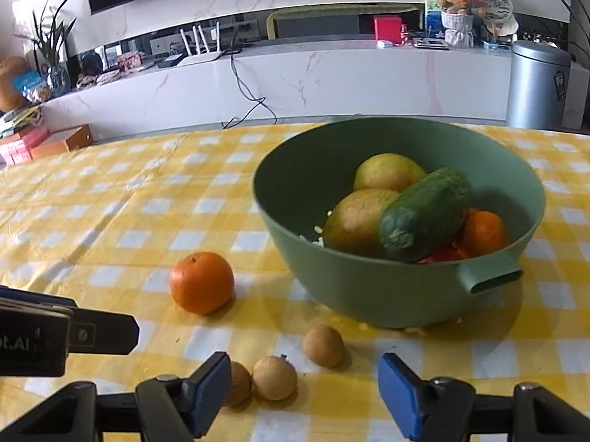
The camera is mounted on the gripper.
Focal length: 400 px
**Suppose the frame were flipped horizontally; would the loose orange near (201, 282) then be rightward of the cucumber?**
yes

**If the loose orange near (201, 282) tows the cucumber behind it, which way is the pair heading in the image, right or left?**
left

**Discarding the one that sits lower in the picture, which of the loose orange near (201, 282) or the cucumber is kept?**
the cucumber

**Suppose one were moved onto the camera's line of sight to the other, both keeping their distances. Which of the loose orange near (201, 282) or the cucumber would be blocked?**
the loose orange

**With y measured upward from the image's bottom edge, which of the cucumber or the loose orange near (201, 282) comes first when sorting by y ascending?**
the loose orange

